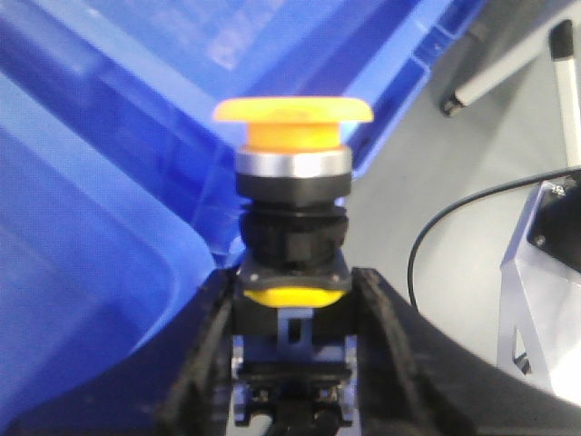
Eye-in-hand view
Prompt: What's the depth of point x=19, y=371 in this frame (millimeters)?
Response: 268 mm

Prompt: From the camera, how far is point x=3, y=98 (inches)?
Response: 6.7 in

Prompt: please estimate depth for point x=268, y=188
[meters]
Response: 0.084 m

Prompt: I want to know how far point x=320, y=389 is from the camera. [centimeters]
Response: 9.2 cm

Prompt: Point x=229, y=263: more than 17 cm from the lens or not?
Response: yes

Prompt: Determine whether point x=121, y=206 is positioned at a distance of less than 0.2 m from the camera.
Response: yes

